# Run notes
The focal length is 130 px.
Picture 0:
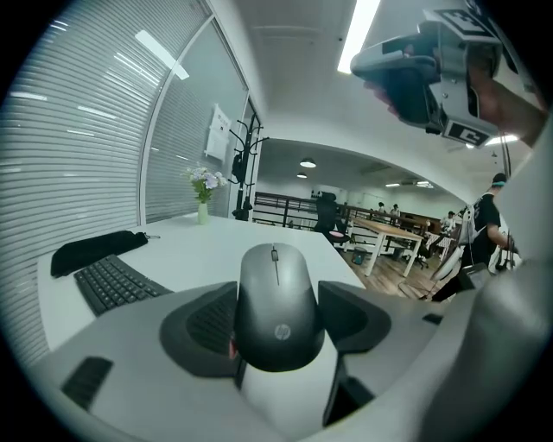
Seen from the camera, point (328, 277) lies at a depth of 359 millimetres.
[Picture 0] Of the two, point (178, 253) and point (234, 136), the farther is point (234, 136).
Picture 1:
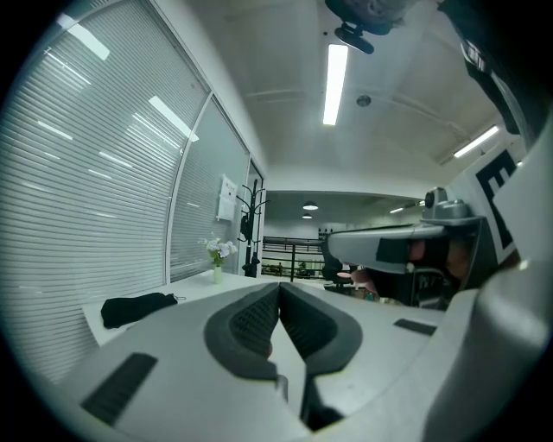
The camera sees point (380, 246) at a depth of 87 millimetres.
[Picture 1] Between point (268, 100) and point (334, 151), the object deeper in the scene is point (334, 151).
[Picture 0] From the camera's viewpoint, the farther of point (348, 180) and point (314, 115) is point (348, 180).
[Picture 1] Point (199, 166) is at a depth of 931 millimetres.
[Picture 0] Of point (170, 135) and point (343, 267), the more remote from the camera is point (170, 135).
